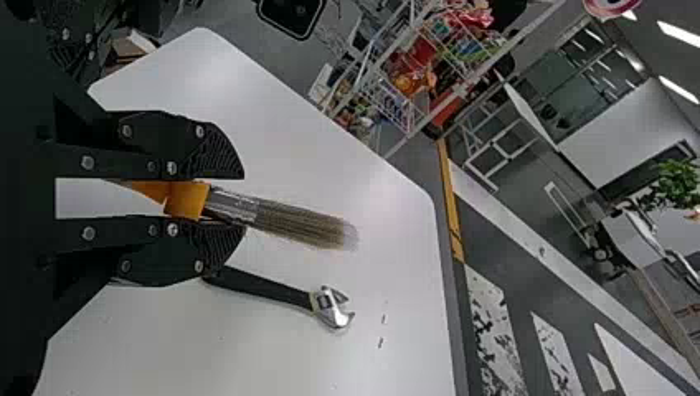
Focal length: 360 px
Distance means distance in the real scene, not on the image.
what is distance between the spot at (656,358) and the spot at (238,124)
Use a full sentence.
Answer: Measured point to point, the spot at (656,358) and the spot at (238,124) are 525.8 cm apart.
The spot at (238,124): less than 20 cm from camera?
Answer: no
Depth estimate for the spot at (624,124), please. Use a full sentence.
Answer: The distance from the camera to the spot at (624,124) is 681.4 cm.
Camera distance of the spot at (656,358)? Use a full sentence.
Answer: The estimated depth of the spot at (656,358) from the camera is 395.6 cm.
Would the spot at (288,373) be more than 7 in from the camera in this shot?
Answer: yes
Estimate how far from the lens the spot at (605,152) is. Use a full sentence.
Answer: The spot at (605,152) lies at roughly 707.1 cm from the camera.
